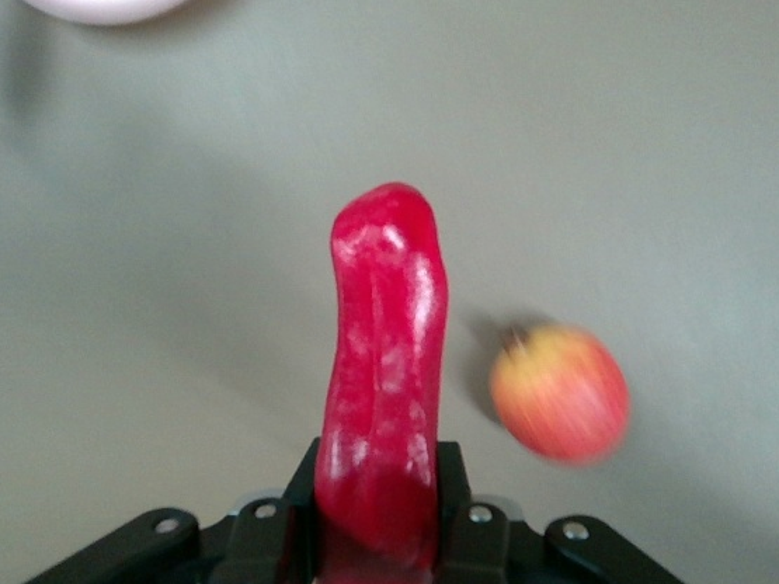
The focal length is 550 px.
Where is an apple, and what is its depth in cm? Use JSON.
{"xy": [560, 396], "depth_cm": 28.7}
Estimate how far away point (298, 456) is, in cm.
36.2
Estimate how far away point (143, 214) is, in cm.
35.5
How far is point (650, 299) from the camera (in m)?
0.343
